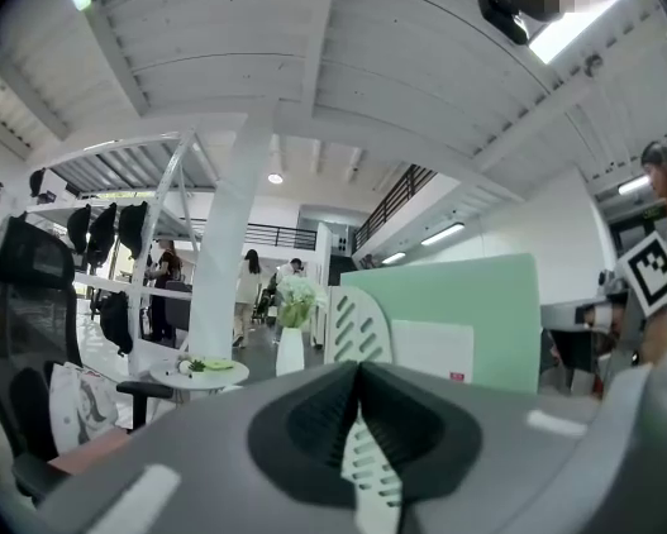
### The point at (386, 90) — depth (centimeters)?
130.7 cm

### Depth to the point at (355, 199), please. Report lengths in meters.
7.437 m

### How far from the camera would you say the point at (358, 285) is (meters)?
0.257 m

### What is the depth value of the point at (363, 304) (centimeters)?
23.8 cm

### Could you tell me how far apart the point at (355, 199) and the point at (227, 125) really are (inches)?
249.7 in

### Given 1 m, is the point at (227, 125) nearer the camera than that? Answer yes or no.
no

